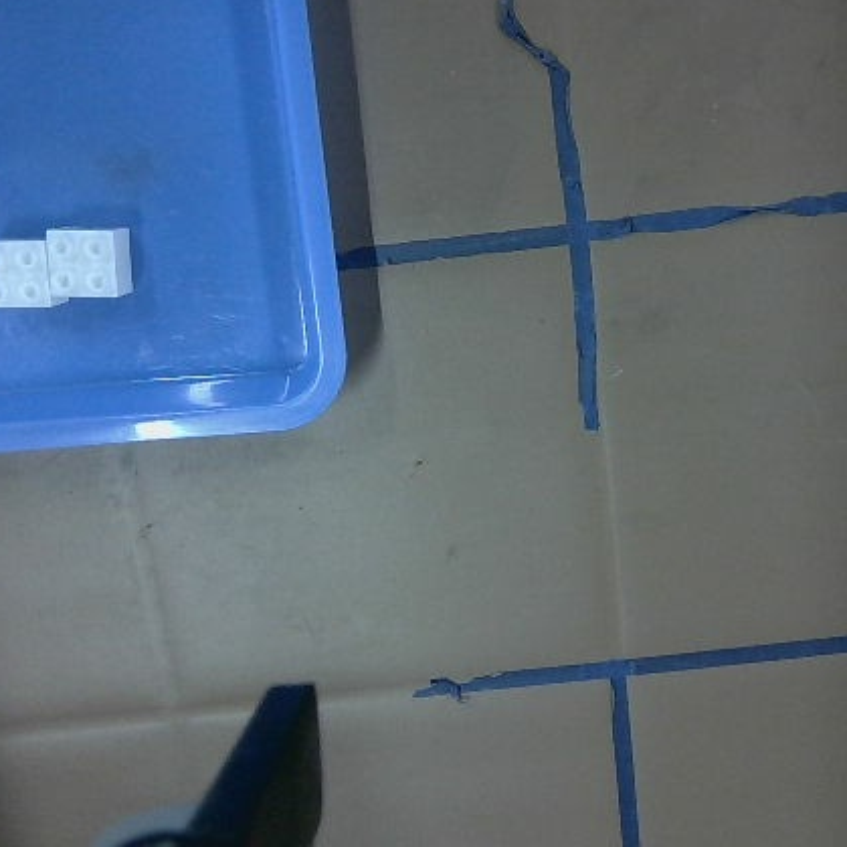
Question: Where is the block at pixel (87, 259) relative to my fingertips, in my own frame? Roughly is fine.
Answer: Left by 0.22 m, up by 0.08 m, forward by 0.29 m.

